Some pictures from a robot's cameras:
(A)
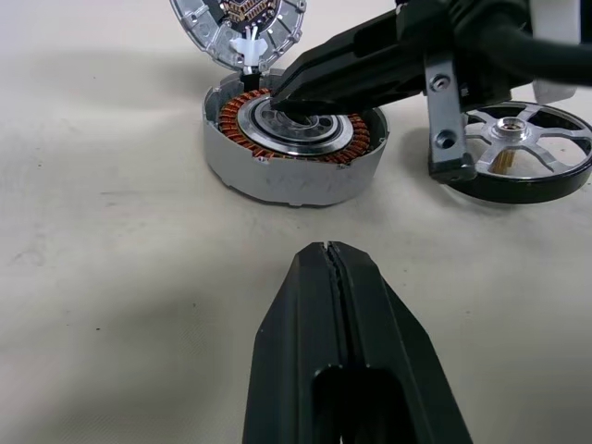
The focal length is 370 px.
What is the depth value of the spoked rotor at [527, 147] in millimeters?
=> 188 millimeters
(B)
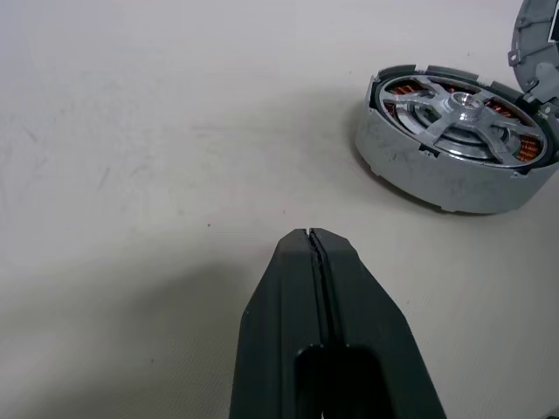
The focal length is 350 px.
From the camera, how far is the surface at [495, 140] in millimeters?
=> 148 millimeters
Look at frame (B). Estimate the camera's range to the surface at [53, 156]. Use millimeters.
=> 150 millimeters
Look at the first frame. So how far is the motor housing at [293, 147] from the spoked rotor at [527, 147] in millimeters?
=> 123 millimeters
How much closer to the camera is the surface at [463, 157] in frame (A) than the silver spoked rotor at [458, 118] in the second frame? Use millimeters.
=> 41 millimeters
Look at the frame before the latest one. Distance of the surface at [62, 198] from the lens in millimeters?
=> 159 millimeters
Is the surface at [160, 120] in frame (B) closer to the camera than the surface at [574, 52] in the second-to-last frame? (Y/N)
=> N
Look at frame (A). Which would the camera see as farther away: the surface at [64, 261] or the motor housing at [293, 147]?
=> the motor housing at [293, 147]
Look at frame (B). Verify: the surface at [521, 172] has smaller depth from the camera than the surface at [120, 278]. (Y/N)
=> N
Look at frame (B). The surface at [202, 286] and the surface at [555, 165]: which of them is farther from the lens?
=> the surface at [555, 165]
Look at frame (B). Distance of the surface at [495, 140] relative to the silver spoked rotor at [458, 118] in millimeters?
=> 18 millimeters
